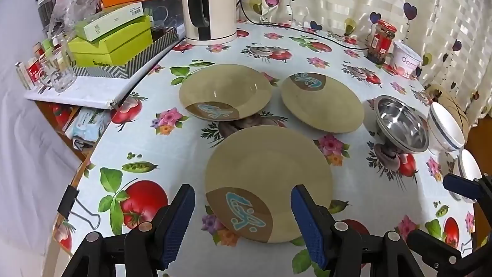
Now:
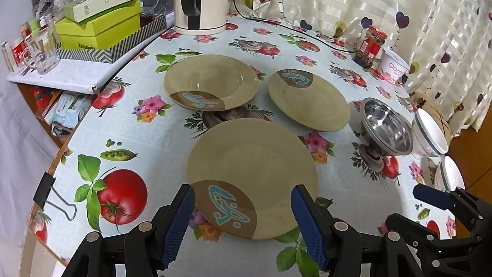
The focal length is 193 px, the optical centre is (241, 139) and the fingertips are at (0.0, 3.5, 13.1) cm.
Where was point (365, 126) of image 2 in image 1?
[379, 125]
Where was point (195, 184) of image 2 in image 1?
[212, 192]
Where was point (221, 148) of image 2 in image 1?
[237, 156]
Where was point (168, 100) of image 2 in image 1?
[184, 112]
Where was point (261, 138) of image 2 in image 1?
[276, 144]
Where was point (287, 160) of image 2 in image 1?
[302, 165]
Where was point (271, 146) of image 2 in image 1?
[286, 151]
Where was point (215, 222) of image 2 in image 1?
[232, 227]
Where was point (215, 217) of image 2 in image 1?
[233, 223]
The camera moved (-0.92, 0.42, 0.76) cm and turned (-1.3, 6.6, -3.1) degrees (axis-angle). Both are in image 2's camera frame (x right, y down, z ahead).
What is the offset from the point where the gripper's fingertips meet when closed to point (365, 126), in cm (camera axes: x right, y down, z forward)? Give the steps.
Same point in image 1: (379, 125)
Lens distortion: too large to triangulate
Estimated depth ≈ 25.6 cm
Right of the camera ≈ 19.4 cm
Down from the camera ≈ -2.1 cm
Offset = (right, down, depth) − fingertips = (19.4, -2.1, 25.6) − (0.0, 3.5, 13.1) = (19.4, -5.6, 12.5) cm
Between the fingers? no
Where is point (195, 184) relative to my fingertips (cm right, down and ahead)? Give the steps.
Same point in image 1: (212, 192)
Lens distortion: small
With the camera's turn undone = (212, 192) rotated by (1.3, -6.6, 3.1) degrees = (186, 186)
Disparity in x = 186 − 195 = -9 px, too small to triangulate
Estimated depth ≈ 19.0 cm
Right of the camera ≈ -4.7 cm
Down from the camera ≈ 4.6 cm
Offset = (right, down, depth) − fingertips = (-4.7, 4.6, 19.0) − (0.0, 3.5, 13.1) = (-4.7, 1.1, 5.9) cm
Between the fingers? no
